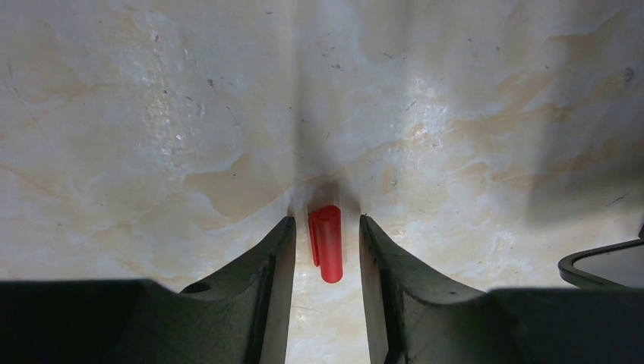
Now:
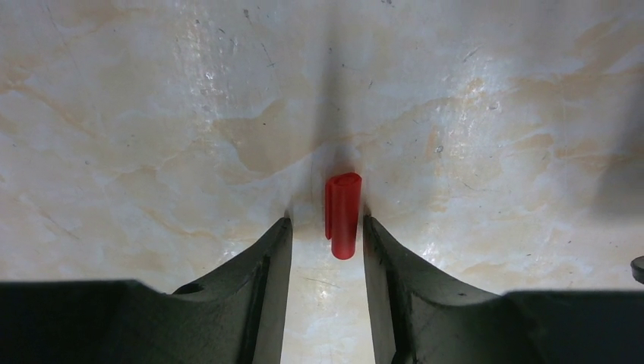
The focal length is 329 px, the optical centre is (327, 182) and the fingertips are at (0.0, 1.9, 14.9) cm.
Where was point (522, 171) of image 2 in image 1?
[466, 194]
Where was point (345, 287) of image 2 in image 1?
[322, 309]
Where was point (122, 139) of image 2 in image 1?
[96, 200]
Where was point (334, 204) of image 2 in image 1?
[317, 235]
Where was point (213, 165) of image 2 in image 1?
[188, 215]
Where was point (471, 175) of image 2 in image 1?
[424, 201]
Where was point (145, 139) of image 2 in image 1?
[119, 198]
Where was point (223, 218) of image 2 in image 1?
[201, 261]
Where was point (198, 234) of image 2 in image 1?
[178, 278]
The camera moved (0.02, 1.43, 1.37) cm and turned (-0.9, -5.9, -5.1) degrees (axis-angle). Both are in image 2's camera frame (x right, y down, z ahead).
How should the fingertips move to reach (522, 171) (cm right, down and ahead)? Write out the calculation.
Match in image 1: (466, 194)
Lens distortion: small
Without the rotation = (466, 194) rotated by (0.9, 5.9, 5.1) degrees = (506, 204)
Disparity in y = 204 - 171 = 33 px
Pixels from centre = 204 - 182 = 22 px
Depth = (focal length × move down - pixels from centre × move ahead) / disparity = (329 × 1.43 - 22 × 1.37) / 33 = (470.47 - 30.14) / 33 = 440.33 / 33 = 13.3 cm
Right of the camera = (x - centre x) × depth / focal length = (522 - 327) × 13.3 / 329 = 7.9 cm
Down from the camera = (y - centre y) × depth / focal length = (171 - 182) × 13.3 / 329 = -0.4 cm
Offset = (right, down, depth) - fingertips = (7.9, -0.4, 13.3) - (0.0, 1.9, 14.9) = (7.9, -2.3, -1.6) cm
If I closed now, would that point be between the fingertips? no
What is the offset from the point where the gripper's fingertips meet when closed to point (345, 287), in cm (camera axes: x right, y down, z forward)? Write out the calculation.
Match in image 1: (322, 309)
Lens distortion: small
Without the rotation = (322, 309) rotated by (0.9, 5.9, 5.1) degrees = (345, 304)
Disparity in y = 304 - 287 = 17 px
Pixels from centre = 304 - 182 = 122 px
Depth = (focal length × move down - pixels from centre × move ahead) / disparity = (329 × 1.43 - 122 × 1.37) / 17 = (470.47 - 167.14) / 17 = 303.33 / 17 = 17.8 cm
Right of the camera = (x - centre x) × depth / focal length = (345 - 327) × 17.8 / 329 = 1.0 cm
Down from the camera = (y - centre y) × depth / focal length = (287 - 182) × 17.8 / 329 = 5.7 cm
Offset = (right, down, depth) - fingertips = (1.0, 5.7, 17.8) - (0.0, 1.9, 14.9) = (1.0, 3.8, 2.9) cm
If I closed now, would that point be between the fingertips? no
